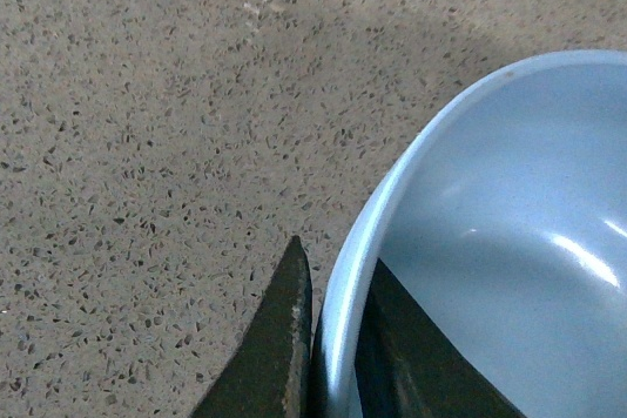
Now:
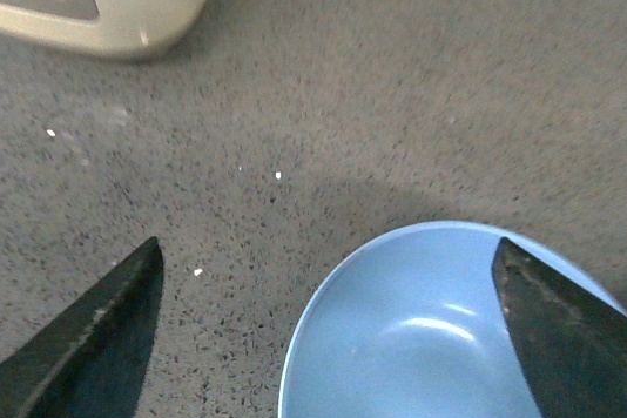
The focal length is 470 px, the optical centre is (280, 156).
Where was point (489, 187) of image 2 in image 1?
out of view
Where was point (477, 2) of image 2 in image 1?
out of view
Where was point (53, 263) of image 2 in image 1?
[314, 162]
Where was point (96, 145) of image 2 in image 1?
[354, 14]
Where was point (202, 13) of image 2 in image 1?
out of view
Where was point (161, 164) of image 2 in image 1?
[441, 51]
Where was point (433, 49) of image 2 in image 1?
out of view
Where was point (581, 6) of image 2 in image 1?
out of view
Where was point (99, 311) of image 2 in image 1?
on the gripper
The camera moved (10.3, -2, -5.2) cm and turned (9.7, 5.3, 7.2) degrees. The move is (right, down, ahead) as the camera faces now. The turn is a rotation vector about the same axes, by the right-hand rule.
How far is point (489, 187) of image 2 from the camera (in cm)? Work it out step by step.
Match in image 1: out of view, so can't triangulate
Depth ≈ 25.3 cm
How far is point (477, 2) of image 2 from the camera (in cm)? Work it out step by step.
Match in image 1: out of view, so can't triangulate
Depth ≈ 32.9 cm
